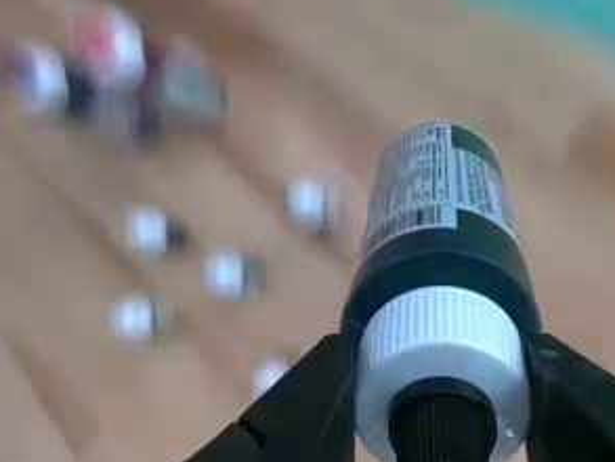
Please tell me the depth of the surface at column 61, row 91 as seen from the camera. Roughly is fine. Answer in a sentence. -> The depth of the surface at column 61, row 91 is 15 inches.
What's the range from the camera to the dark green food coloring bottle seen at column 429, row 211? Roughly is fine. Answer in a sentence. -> The dark green food coloring bottle seen at column 429, row 211 lies at roughly 5 inches from the camera.
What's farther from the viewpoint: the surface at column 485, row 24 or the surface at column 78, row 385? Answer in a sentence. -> Between the surface at column 485, row 24 and the surface at column 78, row 385, the more distant from the lens is the surface at column 78, row 385.
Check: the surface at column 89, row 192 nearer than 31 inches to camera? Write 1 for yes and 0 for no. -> 1
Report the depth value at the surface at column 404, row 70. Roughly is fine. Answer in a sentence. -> In this image, the depth of the surface at column 404, row 70 is roughly 16 inches.
